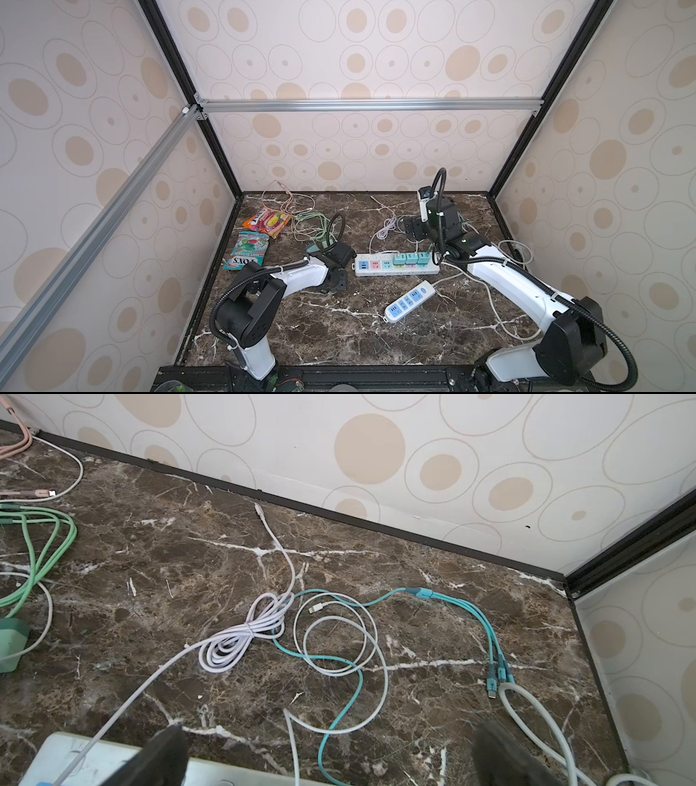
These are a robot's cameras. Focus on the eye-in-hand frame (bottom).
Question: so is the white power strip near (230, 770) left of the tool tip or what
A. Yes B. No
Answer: A

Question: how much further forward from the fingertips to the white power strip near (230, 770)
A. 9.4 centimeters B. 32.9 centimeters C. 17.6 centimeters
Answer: A

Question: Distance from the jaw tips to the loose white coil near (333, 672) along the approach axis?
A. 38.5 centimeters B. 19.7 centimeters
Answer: B

